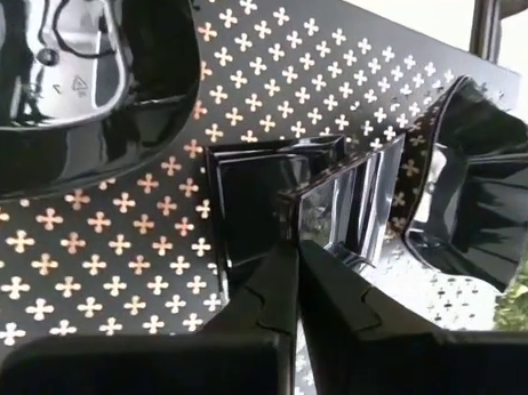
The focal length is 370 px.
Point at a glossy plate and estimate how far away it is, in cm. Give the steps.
Location: (468, 233)
Edges: (454, 274), (495, 106)
Size in pixels = sqrt((495 - 454)^2 + (274 - 106)^2) = 173 px
Actual size: about 8.9 cm
Depth = focal length * actual size / size in pixels = 370 * 8.9 / 173 = 19.0 cm
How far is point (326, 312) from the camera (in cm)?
7.2
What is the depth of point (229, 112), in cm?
15.8
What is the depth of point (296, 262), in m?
0.09
